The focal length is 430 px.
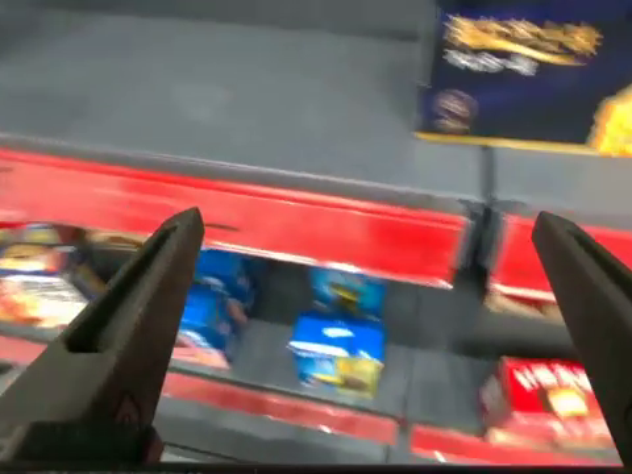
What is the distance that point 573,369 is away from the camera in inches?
17.15

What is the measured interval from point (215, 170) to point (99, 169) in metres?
0.065

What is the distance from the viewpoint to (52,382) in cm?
7.1

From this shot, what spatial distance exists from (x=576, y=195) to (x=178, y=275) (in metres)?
0.186

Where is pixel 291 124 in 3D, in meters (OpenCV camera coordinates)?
(-0.014, -0.064, 0.246)

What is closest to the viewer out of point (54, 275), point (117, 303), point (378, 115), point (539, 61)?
point (117, 303)

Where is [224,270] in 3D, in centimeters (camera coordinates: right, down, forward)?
(-11.6, 4.3, 55.8)

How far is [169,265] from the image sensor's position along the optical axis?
0.100 metres

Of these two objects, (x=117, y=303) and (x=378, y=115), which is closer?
(x=117, y=303)

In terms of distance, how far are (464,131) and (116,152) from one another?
7.35 inches

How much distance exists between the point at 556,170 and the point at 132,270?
20.1 centimetres

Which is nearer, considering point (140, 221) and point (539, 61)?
point (539, 61)

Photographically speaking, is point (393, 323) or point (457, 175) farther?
point (393, 323)

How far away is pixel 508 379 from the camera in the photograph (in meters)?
0.441

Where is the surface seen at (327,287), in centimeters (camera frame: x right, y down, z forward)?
(1.5, 6.5, 55.1)

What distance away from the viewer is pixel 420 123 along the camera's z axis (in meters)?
0.223

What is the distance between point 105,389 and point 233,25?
29.8cm

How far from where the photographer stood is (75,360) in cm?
7.6

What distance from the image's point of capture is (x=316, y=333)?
1.537ft

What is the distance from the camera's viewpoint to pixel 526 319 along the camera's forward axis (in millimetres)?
557

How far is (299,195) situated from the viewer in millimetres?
219

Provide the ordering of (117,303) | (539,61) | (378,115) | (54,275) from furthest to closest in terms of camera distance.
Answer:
(54,275)
(378,115)
(539,61)
(117,303)

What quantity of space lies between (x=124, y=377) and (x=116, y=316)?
1.4 centimetres
